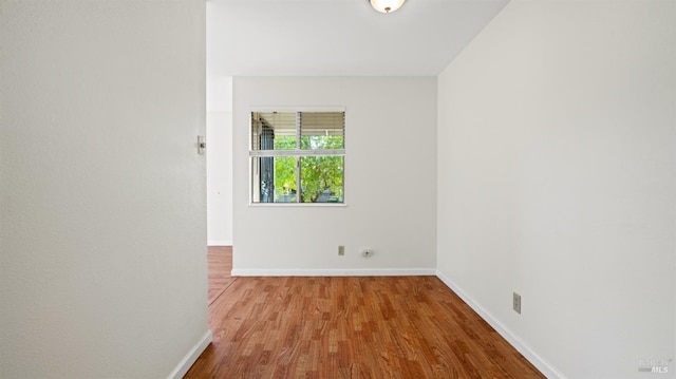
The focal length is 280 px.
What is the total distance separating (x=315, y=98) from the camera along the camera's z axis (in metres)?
3.68

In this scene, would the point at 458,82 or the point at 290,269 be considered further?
the point at 290,269

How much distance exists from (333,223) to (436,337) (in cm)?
188

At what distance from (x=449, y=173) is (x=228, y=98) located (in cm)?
371

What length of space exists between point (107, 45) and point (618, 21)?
2.31 m

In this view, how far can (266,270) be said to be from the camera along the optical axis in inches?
144

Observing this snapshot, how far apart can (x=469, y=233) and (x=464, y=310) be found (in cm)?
74

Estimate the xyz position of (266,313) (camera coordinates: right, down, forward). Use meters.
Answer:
(-0.66, 1.15, 2.59)

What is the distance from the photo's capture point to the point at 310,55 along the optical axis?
3066 millimetres

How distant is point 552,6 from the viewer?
171cm

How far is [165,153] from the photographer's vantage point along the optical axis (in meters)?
1.57

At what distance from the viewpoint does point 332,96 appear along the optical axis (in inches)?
145

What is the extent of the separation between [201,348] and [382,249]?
7.73 ft

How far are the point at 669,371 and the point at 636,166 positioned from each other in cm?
84

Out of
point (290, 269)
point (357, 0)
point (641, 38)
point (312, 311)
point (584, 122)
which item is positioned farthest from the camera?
point (290, 269)

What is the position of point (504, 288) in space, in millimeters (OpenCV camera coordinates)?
(1315, 785, 2199)

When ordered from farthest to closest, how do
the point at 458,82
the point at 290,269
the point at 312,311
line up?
1. the point at 290,269
2. the point at 458,82
3. the point at 312,311

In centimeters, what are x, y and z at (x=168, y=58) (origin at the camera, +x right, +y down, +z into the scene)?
(-97, -75, 160)

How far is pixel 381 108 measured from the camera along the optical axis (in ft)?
12.1

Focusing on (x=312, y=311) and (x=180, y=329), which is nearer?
(x=180, y=329)

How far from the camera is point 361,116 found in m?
3.68

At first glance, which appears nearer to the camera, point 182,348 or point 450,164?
point 182,348

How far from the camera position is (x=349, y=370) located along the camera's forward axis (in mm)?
1771
